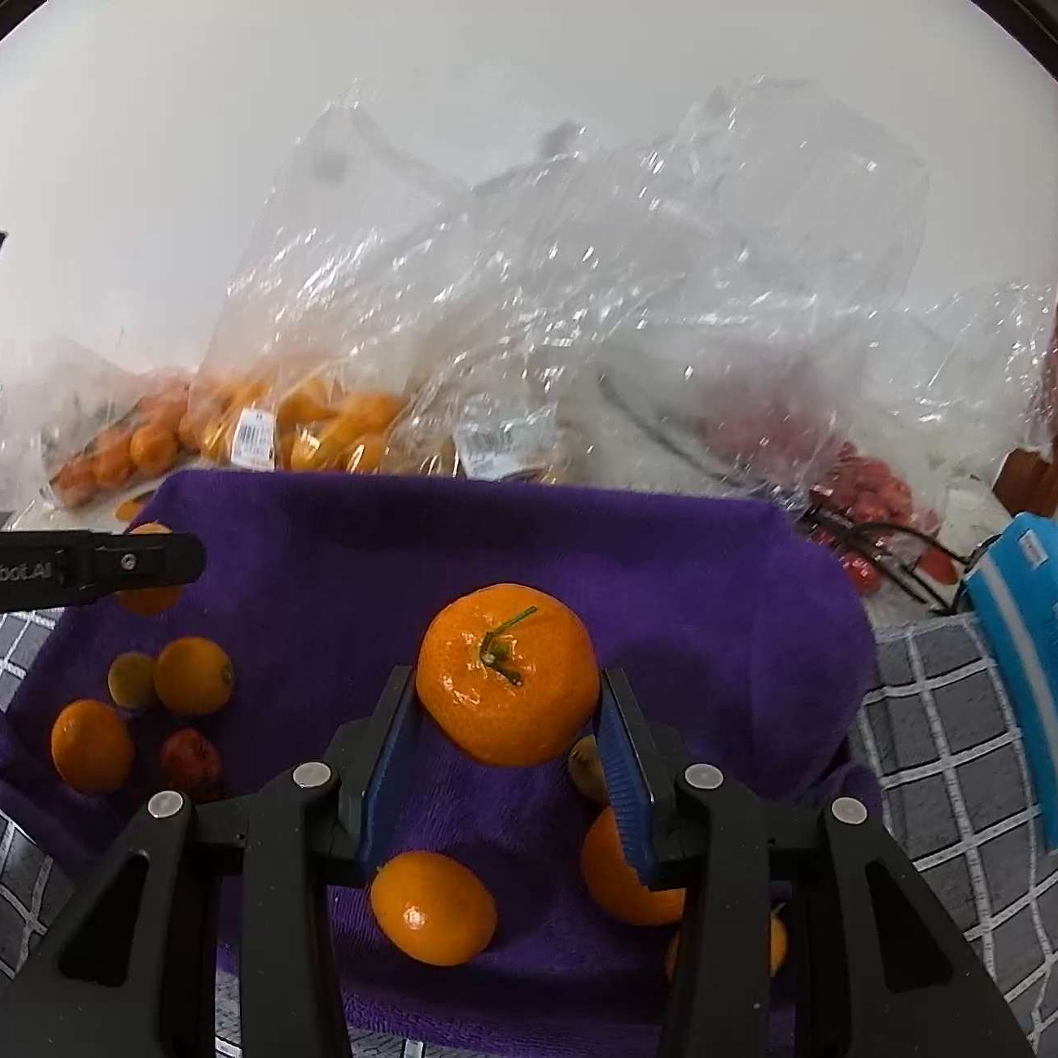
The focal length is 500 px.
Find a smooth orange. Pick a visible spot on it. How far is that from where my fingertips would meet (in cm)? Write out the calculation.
Where the fingertips would meet: pixel (513, 692), depth ~ 12.9 cm
Smooth orange: pixel (504, 662), depth ~ 10.1 cm
Ahead = object depth - fingertip depth = 10.1 - 12.9 = -2.8 cm
Right of the fingertips ~ -0.2 cm
Down from the fingertips ~ -1.4 cm
Total distance = sqrt(ahead**2 + right**2 + down**2) = sqrt((-2.8)**2 + (-0.2)**2 + (-1.4)**2) = 3.1 cm
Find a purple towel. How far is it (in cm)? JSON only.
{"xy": [735, 626], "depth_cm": 19.4}
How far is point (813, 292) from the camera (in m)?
0.139
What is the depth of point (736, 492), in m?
0.223
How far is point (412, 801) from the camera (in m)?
0.151
